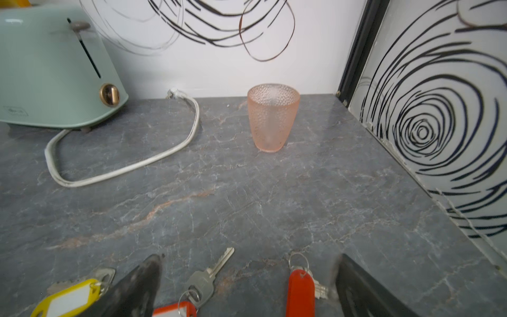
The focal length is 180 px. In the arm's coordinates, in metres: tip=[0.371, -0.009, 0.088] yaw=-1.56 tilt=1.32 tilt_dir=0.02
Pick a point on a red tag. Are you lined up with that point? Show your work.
Red tag: at (300, 291)
Where the gripper would land if lowered straight down: (252, 302)
Offset right in the picture ≈ 0.042 m
Offset up in the picture ≈ 0.007 m
Picture right, in the arm's axes = (cos(yaw), sin(yaw)) = (cos(-1.56), sin(-1.56)) = (0.011, -1.000)
Picture up, in the arm's axes = (-sin(yaw), cos(yaw)) = (1.000, 0.011)
Move = offset right × picture right + offset up × picture up = 0.042 × (0.011, -1.000) + 0.007 × (1.000, 0.011) = (0.007, -0.042) m
New position = tip + move = (0.371, -0.009) + (0.007, -0.042) = (0.378, -0.051) m
Length of the move = √(0.007² + (-0.042)²) = 0.043 m
Lined up (within 0.02 m)? 0.043 ≥ 0.02, so no
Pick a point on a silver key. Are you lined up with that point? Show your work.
Silver key: at (203, 282)
Where the gripper would land if lowered straight down: (252, 302)
Offset right in the picture ≈ -0.042 m
Offset up in the picture ≈ 0.012 m
Picture right, in the arm's axes = (cos(yaw), sin(yaw)) = (cos(-1.56), sin(-1.56)) = (0.011, -1.000)
Picture up, in the arm's axes = (-sin(yaw), cos(yaw)) = (1.000, 0.011)
Move = offset right × picture right + offset up × picture up = -0.042 × (0.011, -1.000) + 0.012 × (1.000, 0.011) = (0.012, 0.042) m
New position = tip + move = (0.371, -0.009) + (0.012, 0.042) = (0.383, 0.033) m
Length of the move = √(0.012² + 0.042²) = 0.044 m
Lined up (within 0.02 m)? 0.044 ≥ 0.02, so no
